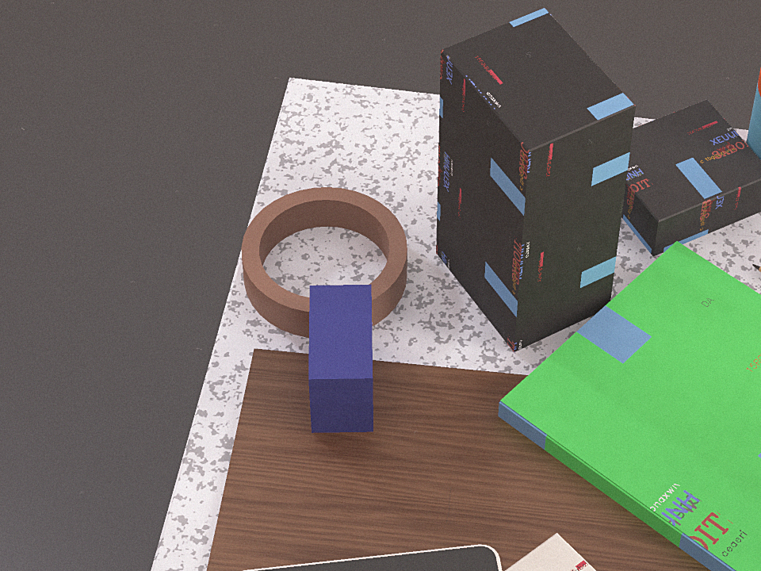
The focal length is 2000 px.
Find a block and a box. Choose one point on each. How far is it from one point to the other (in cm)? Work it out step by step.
Block: pixel (341, 358), depth ~ 107.5 cm
Box: pixel (530, 176), depth ~ 102.9 cm
Difference across the image ~ 13.7 cm
Depth difference = 107.5 - 102.9 = 4.6 cm
Straight-line distance = sqrt(difference across the image**2 + depth difference**2) = sqrt(13.7**2 + 4.6**2) = 14.5 cm
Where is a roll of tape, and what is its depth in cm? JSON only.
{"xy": [315, 215], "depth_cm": 119.6}
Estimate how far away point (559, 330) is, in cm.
115.0
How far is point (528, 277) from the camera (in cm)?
109.5
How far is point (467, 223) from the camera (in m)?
1.126
